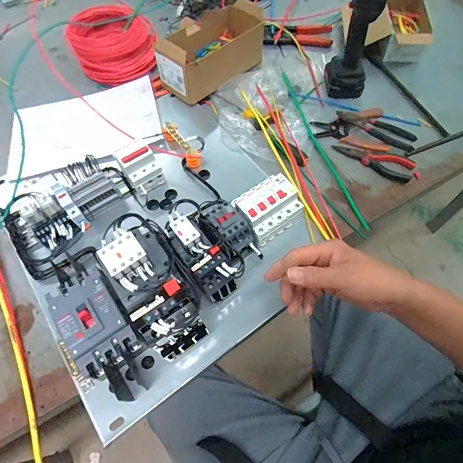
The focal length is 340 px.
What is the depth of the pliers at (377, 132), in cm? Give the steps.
Edge pixels: (337, 111), (412, 150)
Real size parallel to the image plane: about 16.6 cm
Size in pixels = sqrt((412 - 337)^2 + (150 - 111)^2) = 85 px
Depth = focal length * real size / size in pixels = 340 * 16.6 / 85 = 66.4 cm
